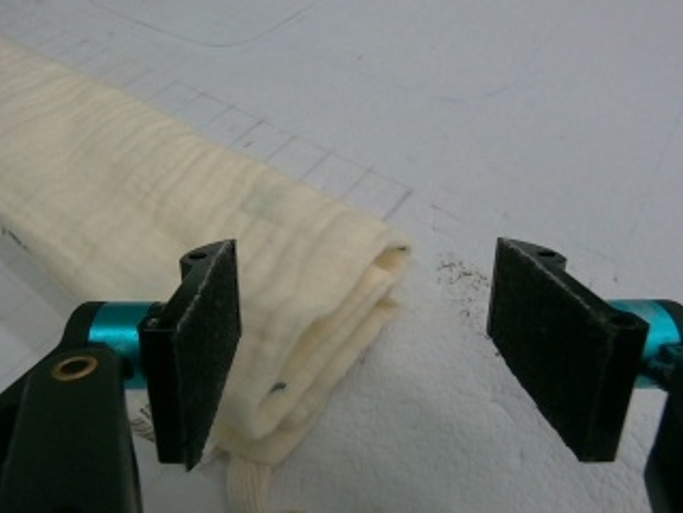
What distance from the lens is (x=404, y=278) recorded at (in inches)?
6.20

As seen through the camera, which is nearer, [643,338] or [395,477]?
[643,338]

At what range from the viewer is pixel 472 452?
0.405ft

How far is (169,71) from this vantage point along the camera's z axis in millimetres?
238

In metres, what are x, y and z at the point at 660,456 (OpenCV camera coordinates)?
(0.044, 0.028, 0.066)

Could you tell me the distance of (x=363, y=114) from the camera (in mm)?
215

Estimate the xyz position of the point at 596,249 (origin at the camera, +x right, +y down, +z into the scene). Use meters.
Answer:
(0.089, -0.003, 0.167)

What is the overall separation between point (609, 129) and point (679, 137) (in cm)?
2.8

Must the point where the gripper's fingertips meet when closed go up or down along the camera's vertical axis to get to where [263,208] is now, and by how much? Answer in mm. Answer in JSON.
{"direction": "up", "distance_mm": 20}

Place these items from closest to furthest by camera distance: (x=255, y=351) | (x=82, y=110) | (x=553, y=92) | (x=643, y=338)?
(x=643, y=338) → (x=255, y=351) → (x=82, y=110) → (x=553, y=92)

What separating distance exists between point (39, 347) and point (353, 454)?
10.1 centimetres

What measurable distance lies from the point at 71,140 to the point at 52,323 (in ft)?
0.224

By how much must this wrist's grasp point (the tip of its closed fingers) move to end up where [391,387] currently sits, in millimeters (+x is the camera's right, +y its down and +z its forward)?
(11, 31, 21)

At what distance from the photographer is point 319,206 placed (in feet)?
0.433

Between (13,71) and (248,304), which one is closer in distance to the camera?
(248,304)

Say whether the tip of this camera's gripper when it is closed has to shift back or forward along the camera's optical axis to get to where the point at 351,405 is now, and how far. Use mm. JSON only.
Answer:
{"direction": "forward", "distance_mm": 18}

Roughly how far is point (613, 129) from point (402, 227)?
0.113m

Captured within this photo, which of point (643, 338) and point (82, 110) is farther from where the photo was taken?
point (82, 110)

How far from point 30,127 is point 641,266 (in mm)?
226

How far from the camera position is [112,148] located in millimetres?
161

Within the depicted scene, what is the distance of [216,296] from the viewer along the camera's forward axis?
0.084 meters

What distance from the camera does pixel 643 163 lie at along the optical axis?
195mm

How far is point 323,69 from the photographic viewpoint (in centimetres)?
23.8

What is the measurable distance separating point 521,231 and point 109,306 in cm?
14.2

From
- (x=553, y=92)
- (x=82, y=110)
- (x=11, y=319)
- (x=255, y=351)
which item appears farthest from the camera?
(x=553, y=92)

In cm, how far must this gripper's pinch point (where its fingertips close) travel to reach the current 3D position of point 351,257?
1.9

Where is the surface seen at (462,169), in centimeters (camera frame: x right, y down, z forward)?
(4.9, -3.5, 19.1)
